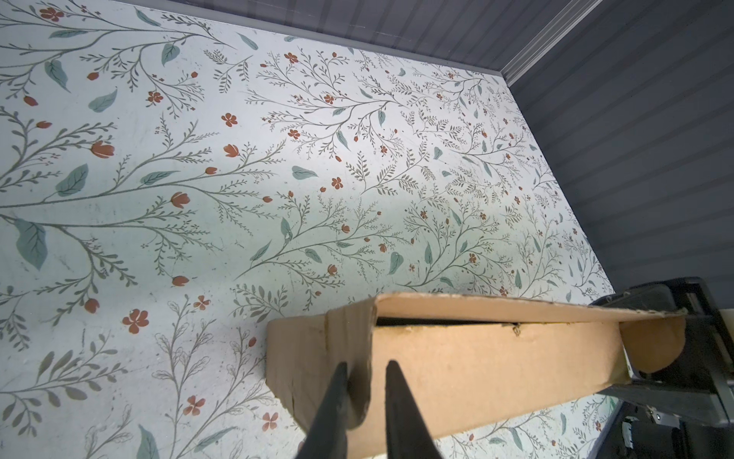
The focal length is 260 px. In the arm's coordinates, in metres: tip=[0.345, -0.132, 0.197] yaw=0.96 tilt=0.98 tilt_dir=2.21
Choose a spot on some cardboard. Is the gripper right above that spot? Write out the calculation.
Cardboard: pixel (541, 352)
Going straight down, the gripper lands at: (282, 368)
Gap right in the image ≈ 0.139 m
Gap up in the image ≈ 0.008 m
Image right, in the arm's axes = (cos(yaw), sin(yaw)) = (cos(0.96), sin(0.96)) = (0.574, 0.819)
Image up, in the arm's axes = (-sin(yaw), cos(yaw)) = (-0.819, 0.574)
Move = gap right · image right + gap up · image up = 0.139 · (0.574, 0.819) + 0.008 · (-0.819, 0.574) = (0.073, 0.118) m
New position = tip + move = (0.345, -0.132) + (0.073, 0.118) = (0.418, -0.014) m
Length of the move = √(0.073² + 0.118²) = 0.139 m
Lined up (within 0.02 m)? 0.139 ≥ 0.02, so no
